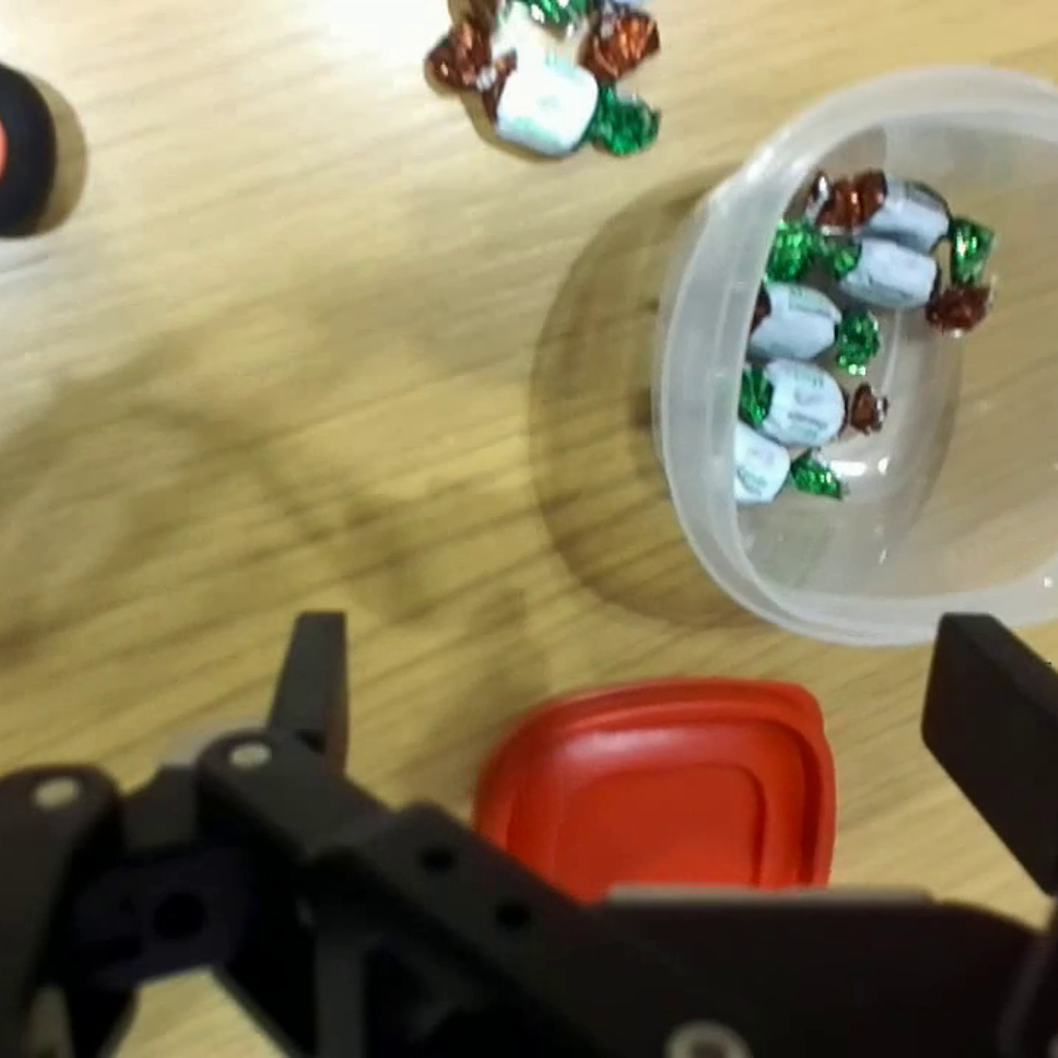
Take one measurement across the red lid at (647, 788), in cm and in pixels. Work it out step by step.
Real size: about 11.0 cm
Endpoints: (476, 800), (834, 777)
Size in pixels = sqrt((834 - 476)^2 + (800 - 777)^2) = 359 px
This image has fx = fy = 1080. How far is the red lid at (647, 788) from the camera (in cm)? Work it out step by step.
Depth = focal length * real size / size in pixels = 1080 * 11.0 / 359 = 33.1 cm
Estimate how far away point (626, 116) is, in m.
0.27
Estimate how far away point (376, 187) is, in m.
0.26
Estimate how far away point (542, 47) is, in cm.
26.0
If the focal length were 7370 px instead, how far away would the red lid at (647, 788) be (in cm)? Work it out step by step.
Depth = focal length * real size / size in pixels = 7370 * 11.0 / 359 = 225.8 cm
